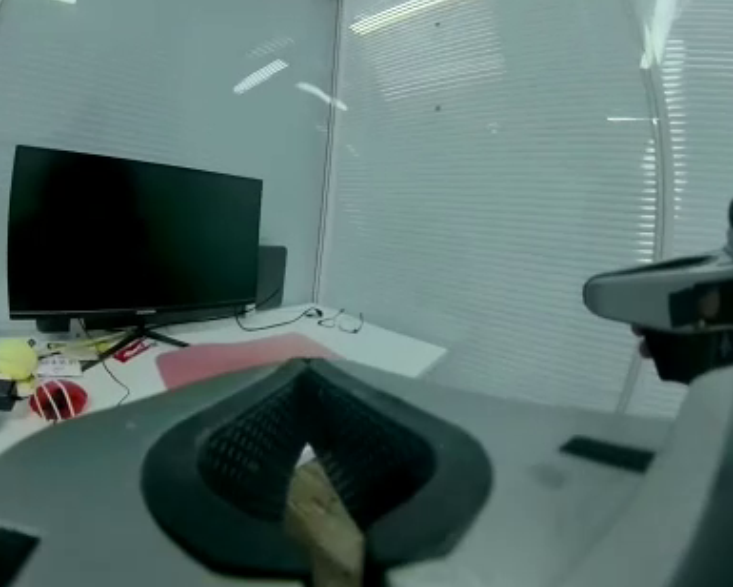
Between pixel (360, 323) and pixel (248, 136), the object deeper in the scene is pixel (360, 323).
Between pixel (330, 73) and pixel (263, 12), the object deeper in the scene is pixel (330, 73).
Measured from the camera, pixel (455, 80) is 32.7 inches away.
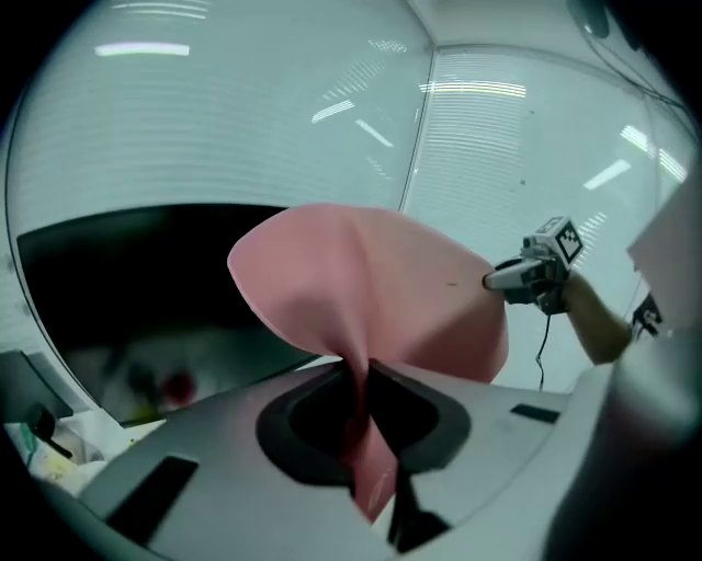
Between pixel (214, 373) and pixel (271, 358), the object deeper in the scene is pixel (271, 358).
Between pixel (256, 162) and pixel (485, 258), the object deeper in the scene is pixel (485, 258).
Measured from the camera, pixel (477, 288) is 8.5 inches away.
